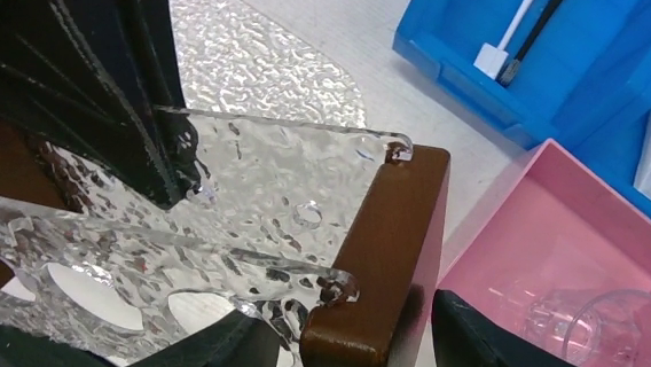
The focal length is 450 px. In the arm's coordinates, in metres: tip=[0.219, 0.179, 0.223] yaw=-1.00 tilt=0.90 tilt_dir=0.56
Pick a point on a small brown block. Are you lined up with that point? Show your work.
Small brown block: pixel (360, 345)
Spot straight below the gripper: (355, 297)
Gap right in the image ~ 0.001 m
Gap up in the image ~ -0.006 m
Image right, in the arm's axes = (cos(yaw), sin(yaw)) = (cos(-1.00), sin(-1.00)) = (0.540, -0.841)
Image up, in the arm's axes = (-sin(yaw), cos(yaw)) = (0.841, 0.540)
Move = gap right * image right + gap up * image up = 0.001 * (0.540, -0.841) + (-0.006) * (0.841, 0.540) = (-0.005, -0.004) m
Target = tip + move = (0.219, 0.179) + (-0.005, -0.004) = (0.214, 0.175) m
Distance to move = sqrt((-0.005)**2 + (-0.004)**2) = 0.006 m
Lined up (within 0.02 m)? 0.006 < 0.02, so yes
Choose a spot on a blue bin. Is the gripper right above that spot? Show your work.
Blue bin: pixel (594, 109)
Spot straight below the gripper: (355, 297)
Gap right in the image ~ 0.152 m
Gap up in the image ~ 0.108 m
Image right, in the arm's axes = (cos(yaw), sin(yaw)) = (cos(-1.00), sin(-1.00)) = (0.540, -0.841)
Image up, in the arm's axes = (-sin(yaw), cos(yaw)) = (0.841, 0.540)
Move = gap right * image right + gap up * image up = 0.152 * (0.540, -0.841) + 0.108 * (0.841, 0.540) = (0.173, -0.070) m
Target = tip + move = (0.219, 0.179) + (0.173, -0.070) = (0.392, 0.109) m
Distance to move = sqrt(0.173**2 + (-0.070)**2) = 0.187 m
Lined up (within 0.02 m)? 0.187 >= 0.02, so no
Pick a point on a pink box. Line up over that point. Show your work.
Pink box: pixel (548, 227)
Spot straight below the gripper: (355, 297)
Gap right in the image ~ 0.160 m
Gap up in the image ~ 0.038 m
Image right, in the arm's axes = (cos(yaw), sin(yaw)) = (cos(-1.00), sin(-1.00)) = (0.540, -0.841)
Image up, in the arm's axes = (-sin(yaw), cos(yaw)) = (0.841, 0.540)
Move = gap right * image right + gap up * image up = 0.160 * (0.540, -0.841) + 0.038 * (0.841, 0.540) = (0.118, -0.114) m
Target = tip + move = (0.219, 0.179) + (0.118, -0.114) = (0.337, 0.065) m
Distance to move = sqrt(0.118**2 + (-0.114)**2) = 0.164 m
Already lined up (within 0.02 m)? 0.164 >= 0.02, so no
